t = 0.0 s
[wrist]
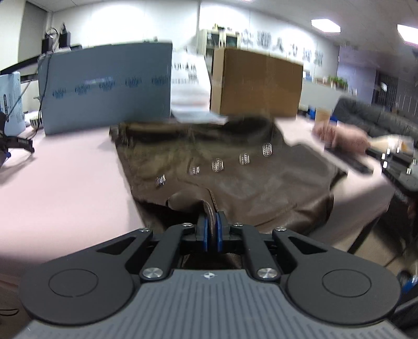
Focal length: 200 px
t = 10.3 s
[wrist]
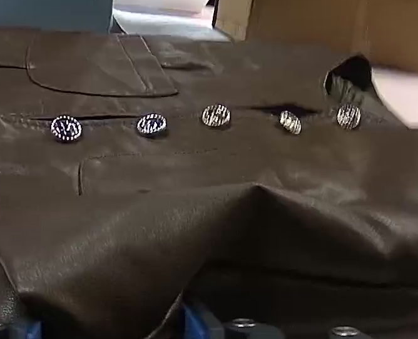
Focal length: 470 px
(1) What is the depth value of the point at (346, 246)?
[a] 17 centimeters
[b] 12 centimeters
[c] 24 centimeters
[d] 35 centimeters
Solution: a
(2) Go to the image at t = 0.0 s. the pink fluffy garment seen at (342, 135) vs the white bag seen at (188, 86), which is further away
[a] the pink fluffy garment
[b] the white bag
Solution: b
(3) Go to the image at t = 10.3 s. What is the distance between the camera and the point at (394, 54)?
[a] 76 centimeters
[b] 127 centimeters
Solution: a
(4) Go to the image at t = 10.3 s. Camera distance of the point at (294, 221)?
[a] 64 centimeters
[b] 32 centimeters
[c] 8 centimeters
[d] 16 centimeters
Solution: d
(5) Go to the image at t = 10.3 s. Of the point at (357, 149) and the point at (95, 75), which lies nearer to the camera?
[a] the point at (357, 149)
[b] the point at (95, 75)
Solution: a
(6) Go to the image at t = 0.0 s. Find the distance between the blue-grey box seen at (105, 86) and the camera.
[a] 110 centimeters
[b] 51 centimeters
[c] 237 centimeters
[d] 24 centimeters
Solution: b
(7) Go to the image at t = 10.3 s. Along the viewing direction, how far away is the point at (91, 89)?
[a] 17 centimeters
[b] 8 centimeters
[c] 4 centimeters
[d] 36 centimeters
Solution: d
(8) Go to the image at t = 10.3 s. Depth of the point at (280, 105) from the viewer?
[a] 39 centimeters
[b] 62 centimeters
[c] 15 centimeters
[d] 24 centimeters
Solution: a
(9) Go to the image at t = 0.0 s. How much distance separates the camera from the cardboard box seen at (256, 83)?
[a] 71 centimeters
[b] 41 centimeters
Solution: a
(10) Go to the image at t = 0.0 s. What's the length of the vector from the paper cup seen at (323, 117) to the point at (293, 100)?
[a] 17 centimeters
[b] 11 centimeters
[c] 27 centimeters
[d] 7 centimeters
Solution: a
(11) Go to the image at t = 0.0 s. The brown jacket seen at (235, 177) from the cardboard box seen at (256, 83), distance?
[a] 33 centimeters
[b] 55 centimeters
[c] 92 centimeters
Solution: b
